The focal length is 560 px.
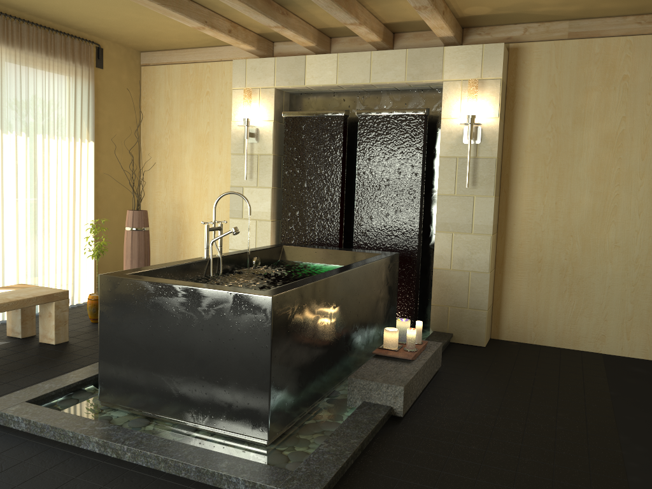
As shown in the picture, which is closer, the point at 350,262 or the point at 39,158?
the point at 350,262

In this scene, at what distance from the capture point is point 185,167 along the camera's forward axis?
606 centimetres

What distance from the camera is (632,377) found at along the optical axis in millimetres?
3982

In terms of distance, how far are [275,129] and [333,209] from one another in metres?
0.96

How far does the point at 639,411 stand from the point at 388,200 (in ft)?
7.95

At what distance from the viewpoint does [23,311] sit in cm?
438

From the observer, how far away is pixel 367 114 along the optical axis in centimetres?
489

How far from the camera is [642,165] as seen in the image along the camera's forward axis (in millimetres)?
4366

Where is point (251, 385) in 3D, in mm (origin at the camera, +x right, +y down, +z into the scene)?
(-359, 718, 2708)

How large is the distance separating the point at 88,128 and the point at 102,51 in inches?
32.3

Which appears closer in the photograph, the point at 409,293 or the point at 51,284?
the point at 409,293

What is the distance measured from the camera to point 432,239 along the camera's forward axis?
503 centimetres

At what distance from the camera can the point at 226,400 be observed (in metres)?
2.77

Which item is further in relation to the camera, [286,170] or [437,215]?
[286,170]

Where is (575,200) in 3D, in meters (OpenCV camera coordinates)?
(2.02, -0.29, 4.57)

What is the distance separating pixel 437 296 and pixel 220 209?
249 centimetres

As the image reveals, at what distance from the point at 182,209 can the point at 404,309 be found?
8.90ft

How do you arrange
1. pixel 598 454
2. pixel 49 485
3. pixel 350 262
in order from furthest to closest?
1. pixel 350 262
2. pixel 598 454
3. pixel 49 485

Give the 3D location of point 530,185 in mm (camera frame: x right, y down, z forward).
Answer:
(1704, -419, 4699)

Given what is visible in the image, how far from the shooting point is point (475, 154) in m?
4.54

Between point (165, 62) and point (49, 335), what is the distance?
126 inches

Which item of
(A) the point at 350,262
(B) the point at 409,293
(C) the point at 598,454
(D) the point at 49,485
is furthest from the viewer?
(B) the point at 409,293

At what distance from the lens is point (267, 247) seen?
462 cm
